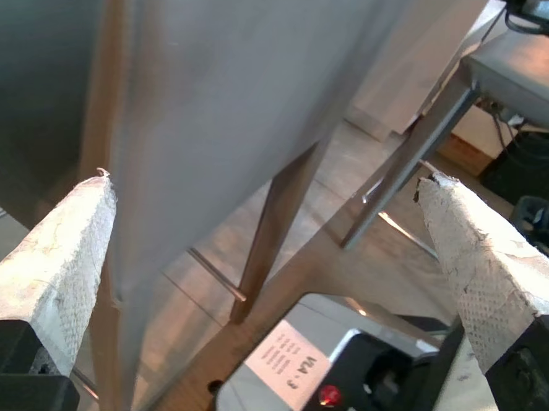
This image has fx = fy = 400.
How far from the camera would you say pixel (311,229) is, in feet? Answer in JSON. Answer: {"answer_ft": 4.0}
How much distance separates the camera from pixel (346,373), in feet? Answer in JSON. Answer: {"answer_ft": 2.1}
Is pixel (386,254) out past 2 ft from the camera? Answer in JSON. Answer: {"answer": true}
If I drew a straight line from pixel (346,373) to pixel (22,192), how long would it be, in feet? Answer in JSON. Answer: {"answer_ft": 1.7}
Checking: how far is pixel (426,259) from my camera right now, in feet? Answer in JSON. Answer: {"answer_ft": 4.2}
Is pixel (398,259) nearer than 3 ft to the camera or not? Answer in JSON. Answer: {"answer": false}
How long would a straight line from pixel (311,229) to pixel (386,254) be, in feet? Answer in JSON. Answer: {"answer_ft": 0.8}
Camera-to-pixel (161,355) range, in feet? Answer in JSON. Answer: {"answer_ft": 2.6}
